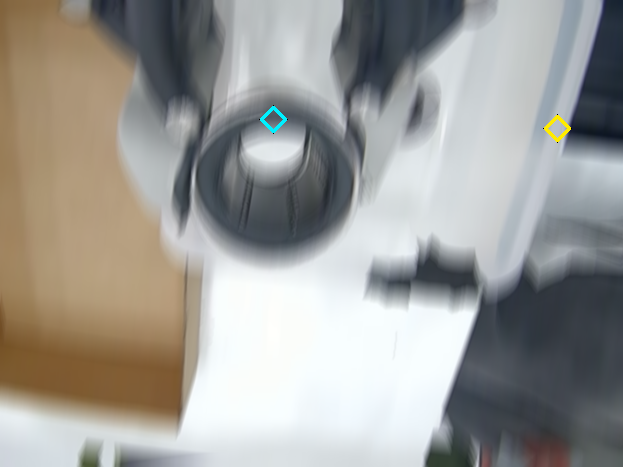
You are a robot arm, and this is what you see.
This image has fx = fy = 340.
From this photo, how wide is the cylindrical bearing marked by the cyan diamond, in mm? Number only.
53
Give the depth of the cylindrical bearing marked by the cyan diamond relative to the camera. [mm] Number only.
98
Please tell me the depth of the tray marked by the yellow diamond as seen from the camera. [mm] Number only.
155
